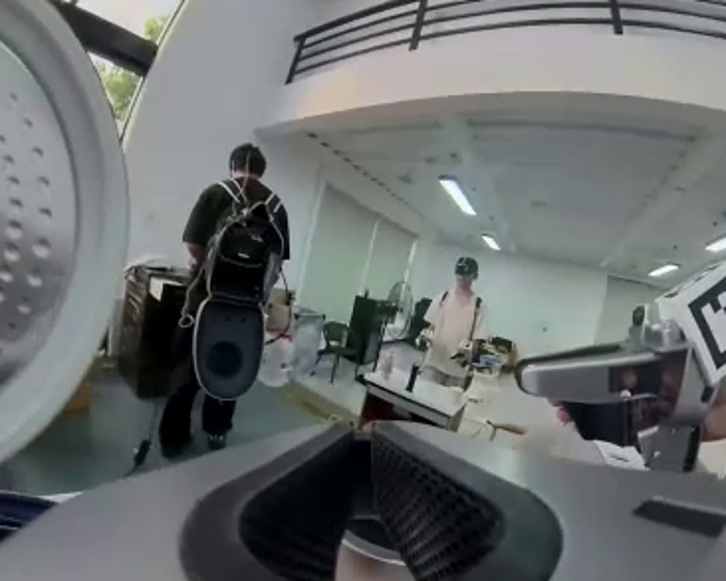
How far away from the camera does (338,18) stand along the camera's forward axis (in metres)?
2.471

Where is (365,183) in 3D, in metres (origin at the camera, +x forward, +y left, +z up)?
(4.348, -0.045, 1.620)

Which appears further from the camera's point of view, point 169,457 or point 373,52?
point 373,52

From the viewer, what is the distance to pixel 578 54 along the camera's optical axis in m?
1.222

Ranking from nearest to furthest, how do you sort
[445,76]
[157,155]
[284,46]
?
[445,76] → [157,155] → [284,46]

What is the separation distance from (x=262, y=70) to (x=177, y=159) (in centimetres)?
135.6

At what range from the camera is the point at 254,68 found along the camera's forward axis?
8.406ft

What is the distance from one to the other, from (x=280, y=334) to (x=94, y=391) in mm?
1591

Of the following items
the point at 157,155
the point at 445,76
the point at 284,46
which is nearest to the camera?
the point at 445,76

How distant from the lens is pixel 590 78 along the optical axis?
120.1 centimetres

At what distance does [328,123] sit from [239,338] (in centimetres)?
205.2

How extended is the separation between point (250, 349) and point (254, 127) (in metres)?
2.515

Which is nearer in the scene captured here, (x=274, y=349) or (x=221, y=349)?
(x=221, y=349)

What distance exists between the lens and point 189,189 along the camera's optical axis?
245.1 centimetres

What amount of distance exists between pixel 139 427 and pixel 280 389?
1321mm

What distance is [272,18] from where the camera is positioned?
8.175 feet

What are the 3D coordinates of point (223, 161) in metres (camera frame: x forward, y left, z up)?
(2.633, 1.376, 1.260)

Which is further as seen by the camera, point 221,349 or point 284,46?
point 284,46

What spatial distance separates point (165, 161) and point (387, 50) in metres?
2.194

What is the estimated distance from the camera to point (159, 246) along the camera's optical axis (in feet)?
7.743

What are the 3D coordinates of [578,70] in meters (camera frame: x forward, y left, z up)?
(1.235, -1.229, 1.239)

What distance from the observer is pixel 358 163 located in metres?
3.846

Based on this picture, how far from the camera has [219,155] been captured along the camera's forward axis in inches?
101.81
